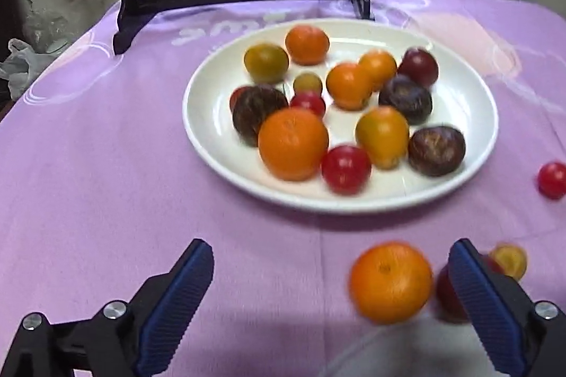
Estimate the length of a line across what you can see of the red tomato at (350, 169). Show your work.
True size: about 3.0 cm
Edges: (321, 169), (371, 169)
Apparent size = 371 - 321 = 50 px
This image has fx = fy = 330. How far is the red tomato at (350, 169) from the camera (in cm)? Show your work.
Depth = focal length * true size / apparent size = 330 * 3.0 / 50 = 19.8 cm
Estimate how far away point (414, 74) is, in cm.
27.6
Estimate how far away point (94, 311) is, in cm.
14.5
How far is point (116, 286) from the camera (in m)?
0.160
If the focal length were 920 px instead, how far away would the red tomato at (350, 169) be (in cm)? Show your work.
Depth = focal length * true size / apparent size = 920 * 3.0 / 50 = 55.2 cm
